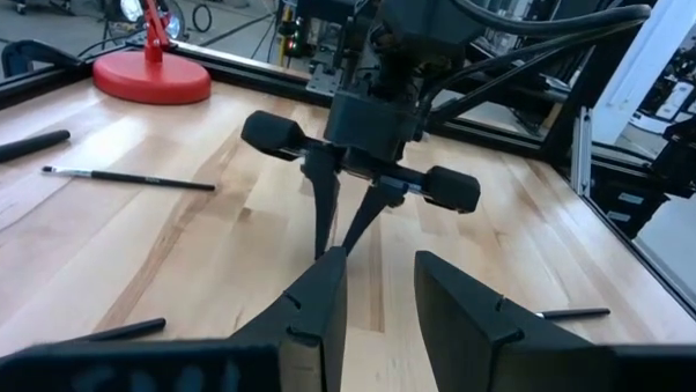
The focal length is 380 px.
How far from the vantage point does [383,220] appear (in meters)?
0.380

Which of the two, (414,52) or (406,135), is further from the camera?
(406,135)

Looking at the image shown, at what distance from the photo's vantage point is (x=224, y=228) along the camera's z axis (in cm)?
31.3

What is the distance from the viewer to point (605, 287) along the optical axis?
37.4 centimetres

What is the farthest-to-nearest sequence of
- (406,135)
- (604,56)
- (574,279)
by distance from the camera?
(604,56), (574,279), (406,135)

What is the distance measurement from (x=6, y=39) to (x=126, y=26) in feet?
2.483

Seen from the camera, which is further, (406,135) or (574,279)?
(574,279)

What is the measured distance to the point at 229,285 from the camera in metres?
0.264

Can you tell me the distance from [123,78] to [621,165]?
0.821m

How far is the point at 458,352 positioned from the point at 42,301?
252mm

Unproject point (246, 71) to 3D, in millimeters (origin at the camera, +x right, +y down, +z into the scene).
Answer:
(-172, -212, 639)

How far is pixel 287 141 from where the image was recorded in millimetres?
294

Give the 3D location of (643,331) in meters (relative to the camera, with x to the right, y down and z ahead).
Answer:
(0.265, 0.122, 0.329)

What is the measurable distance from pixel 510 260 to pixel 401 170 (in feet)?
0.555

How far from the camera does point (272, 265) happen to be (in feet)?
0.953

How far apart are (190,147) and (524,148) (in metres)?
0.541

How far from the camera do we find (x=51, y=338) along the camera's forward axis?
203 mm

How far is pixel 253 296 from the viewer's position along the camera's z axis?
0.261 meters

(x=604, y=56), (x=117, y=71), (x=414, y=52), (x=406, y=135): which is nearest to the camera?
(x=414, y=52)

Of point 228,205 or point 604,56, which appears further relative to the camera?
point 604,56

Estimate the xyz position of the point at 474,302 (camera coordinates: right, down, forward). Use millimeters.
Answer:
(25, 21, 72)

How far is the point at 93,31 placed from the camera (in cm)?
318.6

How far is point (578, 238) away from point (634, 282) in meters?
0.073
